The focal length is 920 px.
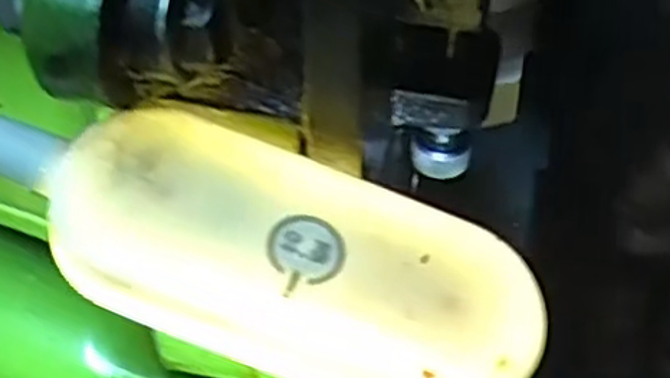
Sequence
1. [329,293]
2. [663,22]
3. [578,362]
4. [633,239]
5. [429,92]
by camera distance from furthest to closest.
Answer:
[578,362], [633,239], [663,22], [429,92], [329,293]

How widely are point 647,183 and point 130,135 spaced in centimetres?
85.5

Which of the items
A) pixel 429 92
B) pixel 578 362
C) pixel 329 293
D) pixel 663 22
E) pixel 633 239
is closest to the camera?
pixel 329 293

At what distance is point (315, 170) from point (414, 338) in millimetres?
32

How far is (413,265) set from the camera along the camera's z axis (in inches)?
5.88

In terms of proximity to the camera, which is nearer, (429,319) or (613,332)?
(429,319)

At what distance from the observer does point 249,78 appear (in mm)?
156

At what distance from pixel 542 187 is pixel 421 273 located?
817 mm

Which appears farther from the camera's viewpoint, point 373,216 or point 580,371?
point 580,371

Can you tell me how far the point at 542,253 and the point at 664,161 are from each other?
0.177 m

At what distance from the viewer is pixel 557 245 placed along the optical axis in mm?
998

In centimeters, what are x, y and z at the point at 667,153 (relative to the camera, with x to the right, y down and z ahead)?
(33.1, -3.6, 89.9)

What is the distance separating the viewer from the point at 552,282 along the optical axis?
102.5cm

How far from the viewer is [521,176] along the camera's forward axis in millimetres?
932

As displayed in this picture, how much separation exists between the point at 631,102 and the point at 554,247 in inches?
7.70

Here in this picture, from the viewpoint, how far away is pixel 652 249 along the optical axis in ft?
3.241

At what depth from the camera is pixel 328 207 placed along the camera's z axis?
151 mm

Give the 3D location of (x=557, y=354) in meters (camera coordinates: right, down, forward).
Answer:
(0.267, 0.199, 1.093)

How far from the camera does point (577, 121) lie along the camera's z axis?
0.866 m

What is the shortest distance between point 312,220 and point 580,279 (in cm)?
92.2

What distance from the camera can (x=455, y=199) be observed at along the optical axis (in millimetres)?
930

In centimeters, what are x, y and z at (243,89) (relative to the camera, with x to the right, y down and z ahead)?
(-1.5, -1.7, 15.7)

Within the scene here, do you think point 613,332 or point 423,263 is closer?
point 423,263
